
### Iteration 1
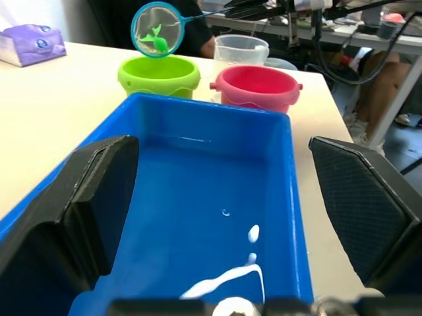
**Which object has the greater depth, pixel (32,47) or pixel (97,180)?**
Pixel (32,47)

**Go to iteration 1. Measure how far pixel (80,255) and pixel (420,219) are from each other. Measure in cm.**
Roughly 7.7 centimetres

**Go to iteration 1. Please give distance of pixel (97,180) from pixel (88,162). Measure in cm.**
Roughly 0.8 centimetres


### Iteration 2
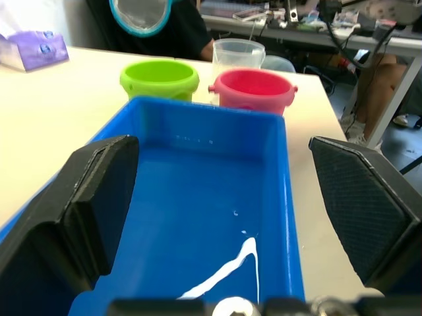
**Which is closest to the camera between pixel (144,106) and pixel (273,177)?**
Pixel (273,177)

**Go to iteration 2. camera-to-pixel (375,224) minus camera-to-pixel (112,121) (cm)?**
Roughly -21.7 centimetres

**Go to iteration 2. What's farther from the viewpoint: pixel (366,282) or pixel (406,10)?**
Pixel (406,10)

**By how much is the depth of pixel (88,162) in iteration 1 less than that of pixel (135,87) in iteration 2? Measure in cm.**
27.2 centimetres

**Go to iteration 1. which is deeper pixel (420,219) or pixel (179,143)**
Pixel (179,143)

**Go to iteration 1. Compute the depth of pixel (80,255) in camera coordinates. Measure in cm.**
Roughly 6.1 centimetres

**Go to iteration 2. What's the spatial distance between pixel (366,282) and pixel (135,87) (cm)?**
Roughly 33.1 centimetres

